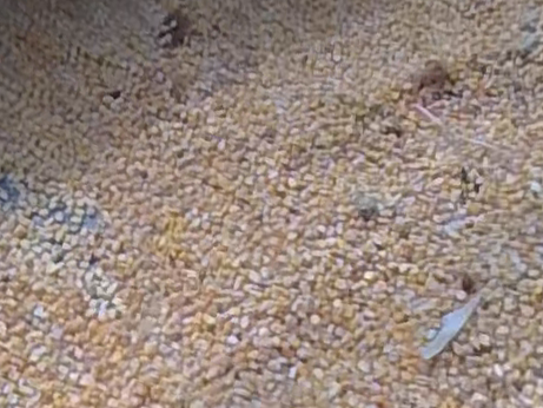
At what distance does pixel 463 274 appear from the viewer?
623 millimetres

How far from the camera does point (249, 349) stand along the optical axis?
1.877 feet

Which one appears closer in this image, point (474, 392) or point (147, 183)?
point (474, 392)

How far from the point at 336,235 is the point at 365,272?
1.61 inches

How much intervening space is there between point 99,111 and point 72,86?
48 millimetres

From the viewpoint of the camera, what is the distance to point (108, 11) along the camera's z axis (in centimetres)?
84.5

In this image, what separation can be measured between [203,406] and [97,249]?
0.19 metres

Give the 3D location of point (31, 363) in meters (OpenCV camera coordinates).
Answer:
(-0.190, 0.126, 0.596)

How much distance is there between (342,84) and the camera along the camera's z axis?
76.1cm

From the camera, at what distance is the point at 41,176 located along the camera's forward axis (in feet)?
2.38

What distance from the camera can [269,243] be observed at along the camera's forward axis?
24.99 inches

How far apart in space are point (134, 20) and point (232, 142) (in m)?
0.21

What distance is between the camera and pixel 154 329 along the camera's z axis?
23.95 inches

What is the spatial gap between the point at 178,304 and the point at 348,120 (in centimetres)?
24.6

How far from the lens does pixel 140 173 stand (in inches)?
28.15

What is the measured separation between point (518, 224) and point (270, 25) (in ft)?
1.12

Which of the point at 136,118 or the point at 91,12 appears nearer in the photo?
the point at 136,118

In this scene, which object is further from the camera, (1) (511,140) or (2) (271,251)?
(1) (511,140)

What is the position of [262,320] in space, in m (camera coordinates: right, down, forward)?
(-0.007, 0.089, 0.588)

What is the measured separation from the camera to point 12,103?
78.8 cm

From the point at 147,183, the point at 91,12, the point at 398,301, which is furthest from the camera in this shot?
the point at 91,12

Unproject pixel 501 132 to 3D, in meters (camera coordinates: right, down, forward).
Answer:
(0.223, -0.069, 0.746)

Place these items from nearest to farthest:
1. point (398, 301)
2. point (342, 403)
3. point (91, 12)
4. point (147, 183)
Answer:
point (342, 403) < point (398, 301) < point (147, 183) < point (91, 12)
